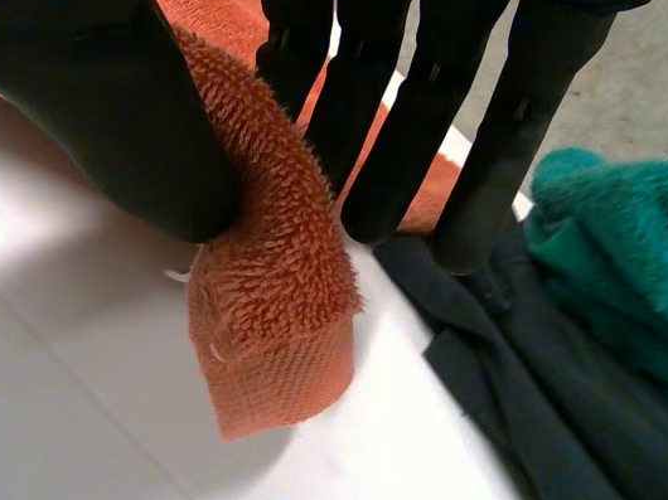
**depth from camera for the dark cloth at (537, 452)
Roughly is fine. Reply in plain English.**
Its depth is about 19 cm.

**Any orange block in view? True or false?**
false

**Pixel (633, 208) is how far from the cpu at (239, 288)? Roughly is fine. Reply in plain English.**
I can't spot any cpu.

